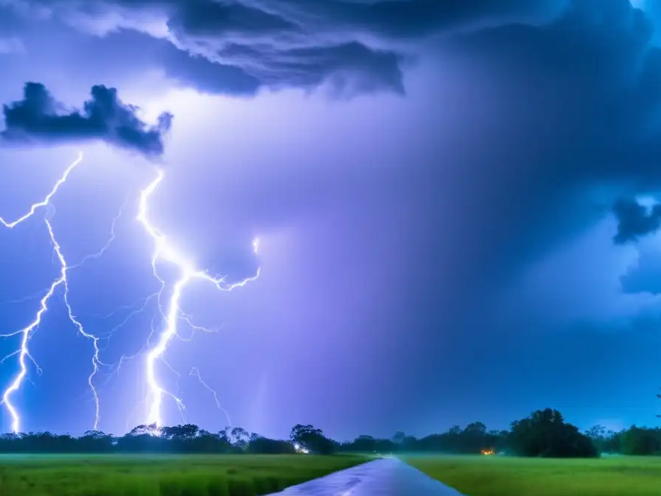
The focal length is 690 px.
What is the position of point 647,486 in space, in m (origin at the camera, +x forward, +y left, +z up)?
(35.71, -16.28, -12.28)

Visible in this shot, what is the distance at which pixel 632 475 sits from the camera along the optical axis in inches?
1982

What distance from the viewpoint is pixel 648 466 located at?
6987cm

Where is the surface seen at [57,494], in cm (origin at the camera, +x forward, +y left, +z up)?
(2475, 987, -890)

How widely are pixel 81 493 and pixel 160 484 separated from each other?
37.4 ft

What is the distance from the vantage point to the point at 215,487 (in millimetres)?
36144

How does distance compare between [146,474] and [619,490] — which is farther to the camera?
[146,474]

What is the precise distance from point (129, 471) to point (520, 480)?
28503mm

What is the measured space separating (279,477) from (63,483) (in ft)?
93.3

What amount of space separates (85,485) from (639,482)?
30.9m

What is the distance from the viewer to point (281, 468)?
77.4 m

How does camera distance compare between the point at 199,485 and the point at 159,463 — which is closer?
the point at 199,485

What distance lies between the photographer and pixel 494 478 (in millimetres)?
55737

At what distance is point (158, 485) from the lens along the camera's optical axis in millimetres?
27110

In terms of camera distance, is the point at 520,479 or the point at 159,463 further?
the point at 159,463

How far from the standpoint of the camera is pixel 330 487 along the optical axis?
5336cm

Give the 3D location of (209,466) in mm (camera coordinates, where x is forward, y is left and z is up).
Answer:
(68691, 12126, -21860)

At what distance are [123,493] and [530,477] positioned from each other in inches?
1384

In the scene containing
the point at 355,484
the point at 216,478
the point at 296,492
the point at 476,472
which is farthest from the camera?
the point at 476,472

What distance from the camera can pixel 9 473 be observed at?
4627cm

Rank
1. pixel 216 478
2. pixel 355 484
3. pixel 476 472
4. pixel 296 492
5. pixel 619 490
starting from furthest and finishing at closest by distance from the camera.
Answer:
pixel 476 472
pixel 355 484
pixel 296 492
pixel 216 478
pixel 619 490

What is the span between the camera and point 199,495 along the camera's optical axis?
34.5 metres

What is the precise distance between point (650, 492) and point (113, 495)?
2285 centimetres
